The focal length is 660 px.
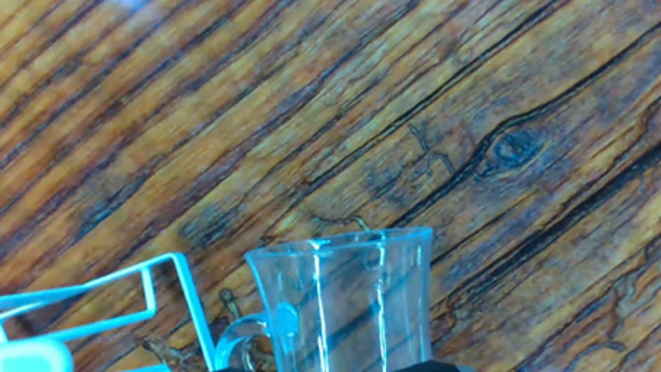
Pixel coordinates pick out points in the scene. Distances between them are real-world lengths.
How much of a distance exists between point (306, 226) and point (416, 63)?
0.356 feet

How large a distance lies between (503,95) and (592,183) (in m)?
0.066

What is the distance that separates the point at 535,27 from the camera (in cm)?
36.2

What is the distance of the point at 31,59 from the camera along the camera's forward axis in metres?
0.391

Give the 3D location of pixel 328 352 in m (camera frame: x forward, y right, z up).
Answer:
(0.350, -0.001, -0.088)

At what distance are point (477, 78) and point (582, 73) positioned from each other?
0.055m

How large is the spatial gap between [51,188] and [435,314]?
230 millimetres

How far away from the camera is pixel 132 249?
1.233 ft

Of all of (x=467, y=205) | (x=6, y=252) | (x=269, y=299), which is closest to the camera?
(x=269, y=299)

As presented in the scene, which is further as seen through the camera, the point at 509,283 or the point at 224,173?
the point at 224,173

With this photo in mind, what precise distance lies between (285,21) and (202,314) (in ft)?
0.561

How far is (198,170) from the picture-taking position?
0.375 metres

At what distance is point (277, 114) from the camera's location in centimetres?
37.3

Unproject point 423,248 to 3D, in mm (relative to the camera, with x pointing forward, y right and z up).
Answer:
(345, 49, -33)

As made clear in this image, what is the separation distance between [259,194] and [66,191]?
0.371ft

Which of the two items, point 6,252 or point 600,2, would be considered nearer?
point 600,2

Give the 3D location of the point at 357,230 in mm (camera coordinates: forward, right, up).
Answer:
(363, 15, -25)

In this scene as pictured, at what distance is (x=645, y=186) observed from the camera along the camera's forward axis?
34.8 cm

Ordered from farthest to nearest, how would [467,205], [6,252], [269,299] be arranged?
1. [6,252]
2. [467,205]
3. [269,299]

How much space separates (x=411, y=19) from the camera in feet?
1.213

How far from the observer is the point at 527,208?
1.160 ft

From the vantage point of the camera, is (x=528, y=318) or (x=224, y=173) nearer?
(x=528, y=318)

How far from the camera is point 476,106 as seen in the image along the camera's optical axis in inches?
14.23
